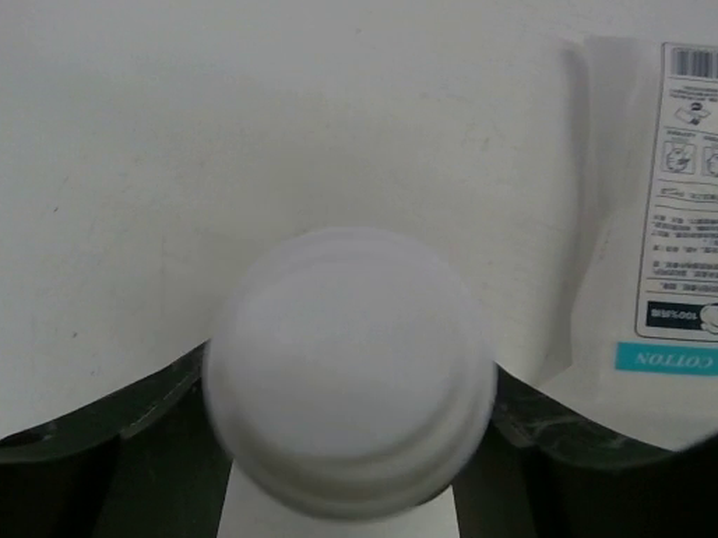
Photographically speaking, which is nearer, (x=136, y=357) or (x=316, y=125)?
(x=136, y=357)

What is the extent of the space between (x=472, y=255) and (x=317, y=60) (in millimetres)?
106

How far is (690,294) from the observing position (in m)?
0.165

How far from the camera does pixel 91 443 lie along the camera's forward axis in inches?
2.86

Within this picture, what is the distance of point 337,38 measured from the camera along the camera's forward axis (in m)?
0.237

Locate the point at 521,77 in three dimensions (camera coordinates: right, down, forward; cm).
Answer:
(6.9, -8.0, 23.2)

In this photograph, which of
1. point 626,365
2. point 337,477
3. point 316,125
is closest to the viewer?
point 337,477

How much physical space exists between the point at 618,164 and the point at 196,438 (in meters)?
0.166

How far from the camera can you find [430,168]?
22.1 cm

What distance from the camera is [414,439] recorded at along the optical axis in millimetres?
101

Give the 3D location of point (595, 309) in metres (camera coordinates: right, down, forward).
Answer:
(0.078, 0.013, 0.180)

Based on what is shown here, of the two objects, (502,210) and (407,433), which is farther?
(502,210)

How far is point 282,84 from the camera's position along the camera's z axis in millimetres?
231

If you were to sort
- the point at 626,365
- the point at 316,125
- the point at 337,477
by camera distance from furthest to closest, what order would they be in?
the point at 316,125 → the point at 626,365 → the point at 337,477

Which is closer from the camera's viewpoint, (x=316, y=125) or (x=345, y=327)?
(x=345, y=327)

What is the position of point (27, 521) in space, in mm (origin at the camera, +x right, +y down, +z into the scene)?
(-34, 26, 55)

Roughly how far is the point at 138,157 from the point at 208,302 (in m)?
0.068

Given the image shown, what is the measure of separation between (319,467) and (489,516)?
1.22 inches

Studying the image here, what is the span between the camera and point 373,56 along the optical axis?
0.235 m

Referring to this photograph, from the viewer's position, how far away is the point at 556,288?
0.208m

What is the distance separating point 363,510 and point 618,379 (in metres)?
0.112

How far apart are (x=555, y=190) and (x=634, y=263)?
2.14 inches

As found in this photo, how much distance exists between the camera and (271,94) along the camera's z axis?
0.230 metres
